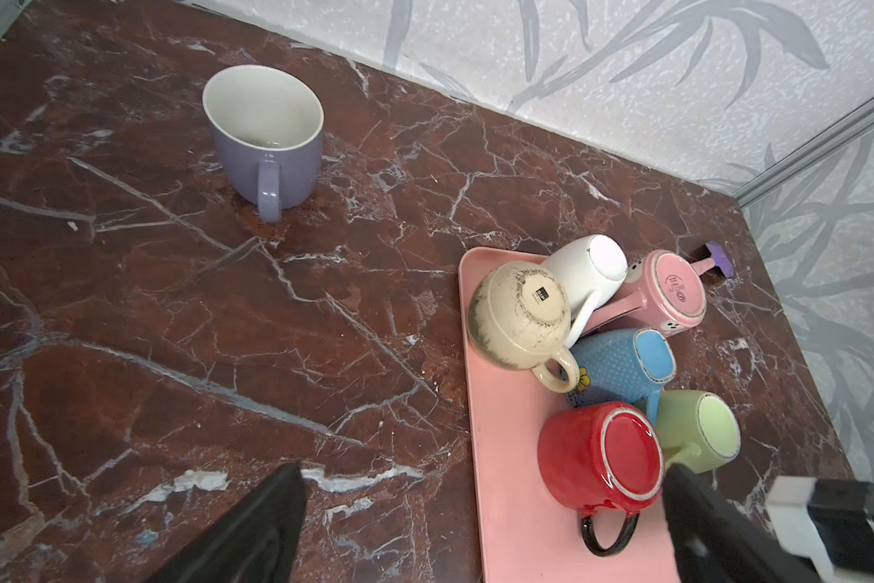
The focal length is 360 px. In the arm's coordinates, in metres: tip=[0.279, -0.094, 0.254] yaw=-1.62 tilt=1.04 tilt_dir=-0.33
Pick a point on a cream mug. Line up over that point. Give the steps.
Cream mug: pixel (516, 315)
Going straight down, the gripper lands at: (356, 496)
Gap right in the picture ≈ 0.105 m
Gap up in the picture ≈ 0.129 m
Picture right, in the arm's axes = (cos(yaw), sin(yaw)) = (cos(-1.62), sin(-1.62)) = (-0.049, -0.999)
Picture up, in the arm's axes = (-sin(yaw), cos(yaw)) = (0.999, -0.049)
Move = gap right × picture right + gap up × picture up = 0.105 × (-0.049, -0.999) + 0.129 × (0.999, -0.049) = (0.124, -0.111) m
New position = tip + move = (0.279, -0.094) + (0.124, -0.111) = (0.403, -0.205) m
Distance to move = √(0.124² + (-0.111)²) = 0.166 m
Lined up to begin with (within 0.02 m)? 0.166 ≥ 0.02, so no
